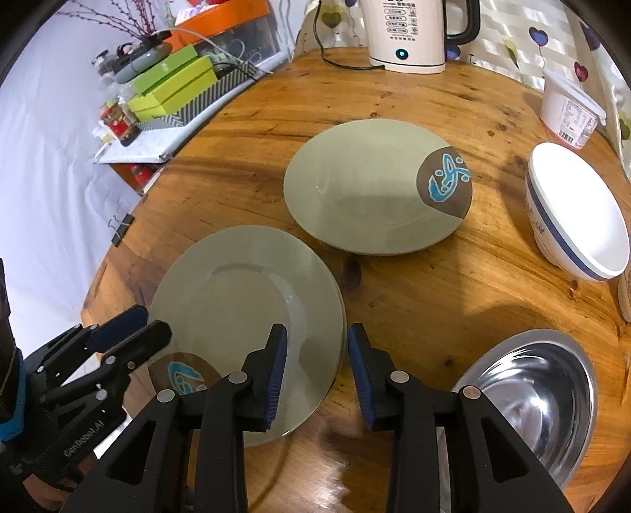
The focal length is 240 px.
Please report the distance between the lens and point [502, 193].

Close to 16.0 centimetres.

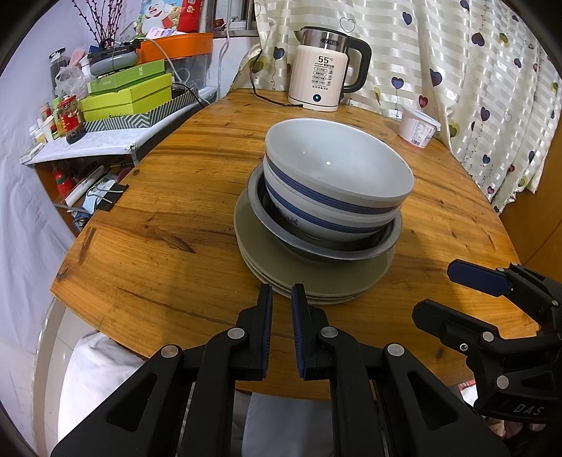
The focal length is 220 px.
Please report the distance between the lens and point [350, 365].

Close to 6.0 centimetres.

